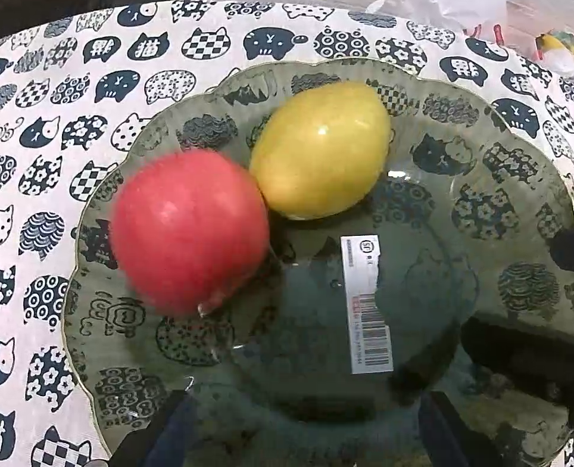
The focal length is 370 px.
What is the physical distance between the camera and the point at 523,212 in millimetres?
185

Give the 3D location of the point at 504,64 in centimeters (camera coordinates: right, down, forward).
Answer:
(17.8, -15.4, 24.9)

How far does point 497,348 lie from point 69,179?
27.1 centimetres

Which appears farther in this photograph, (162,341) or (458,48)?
(458,48)

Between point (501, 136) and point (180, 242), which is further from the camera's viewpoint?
point (501, 136)

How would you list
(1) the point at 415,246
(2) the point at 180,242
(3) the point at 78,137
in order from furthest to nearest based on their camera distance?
(3) the point at 78,137 → (1) the point at 415,246 → (2) the point at 180,242

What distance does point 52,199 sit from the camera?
0.732 ft

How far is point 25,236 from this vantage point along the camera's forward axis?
21.0 cm

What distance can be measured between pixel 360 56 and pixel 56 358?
28.8 cm

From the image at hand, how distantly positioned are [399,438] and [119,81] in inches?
12.49

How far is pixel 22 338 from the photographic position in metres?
0.174

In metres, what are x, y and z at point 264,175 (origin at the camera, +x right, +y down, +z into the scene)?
(-0.011, -0.028, 0.171)

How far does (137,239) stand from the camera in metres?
0.136

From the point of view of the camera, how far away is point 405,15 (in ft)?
1.896

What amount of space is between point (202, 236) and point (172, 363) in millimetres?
76

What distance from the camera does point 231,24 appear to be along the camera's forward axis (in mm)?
266

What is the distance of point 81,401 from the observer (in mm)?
152

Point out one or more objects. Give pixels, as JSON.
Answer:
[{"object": "glass plate", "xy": [517, 182]}]
